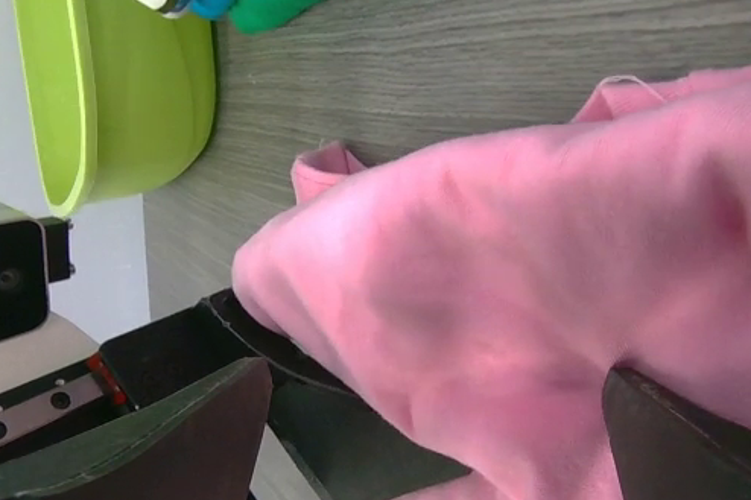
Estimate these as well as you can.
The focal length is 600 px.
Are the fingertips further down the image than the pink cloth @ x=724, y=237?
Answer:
yes
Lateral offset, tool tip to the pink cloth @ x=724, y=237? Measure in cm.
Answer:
right 5.4 centimeters
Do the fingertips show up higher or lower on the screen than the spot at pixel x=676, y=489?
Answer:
higher
